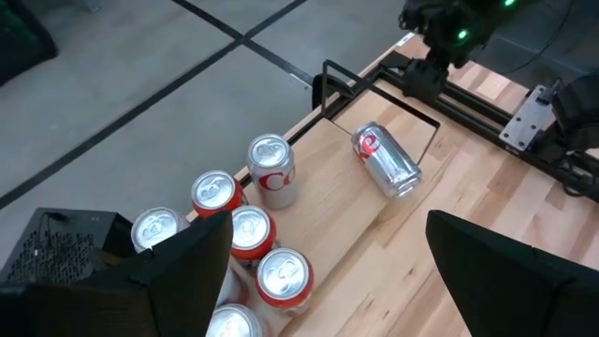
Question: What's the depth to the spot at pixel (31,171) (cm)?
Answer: Close to 160.7 cm.

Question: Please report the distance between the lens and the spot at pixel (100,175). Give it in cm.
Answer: 158.0 cm from the camera.

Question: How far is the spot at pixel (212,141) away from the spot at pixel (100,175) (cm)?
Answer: Somewhere around 60.5 cm.

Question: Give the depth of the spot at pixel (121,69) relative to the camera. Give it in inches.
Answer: The depth is 78.7 in.

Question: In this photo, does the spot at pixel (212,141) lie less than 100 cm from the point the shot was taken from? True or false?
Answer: False

